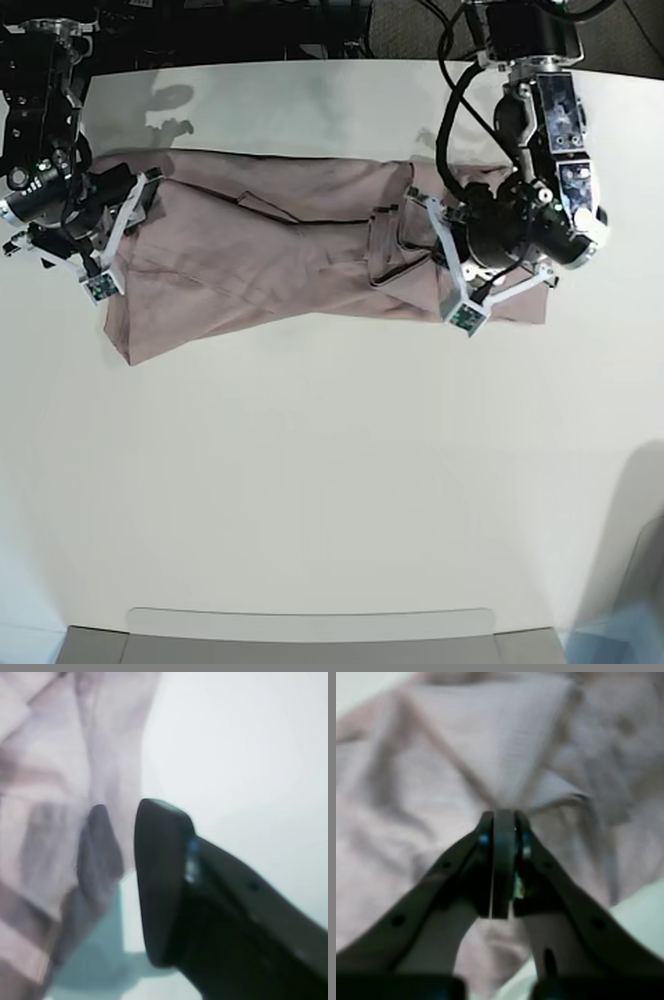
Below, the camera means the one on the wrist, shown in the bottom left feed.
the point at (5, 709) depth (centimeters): 11.4
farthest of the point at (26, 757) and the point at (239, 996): point at (26, 757)
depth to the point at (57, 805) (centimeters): 12.7
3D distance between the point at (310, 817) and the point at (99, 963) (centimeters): 11.6
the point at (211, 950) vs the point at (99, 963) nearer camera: point at (211, 950)
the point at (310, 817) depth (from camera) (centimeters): 19.5
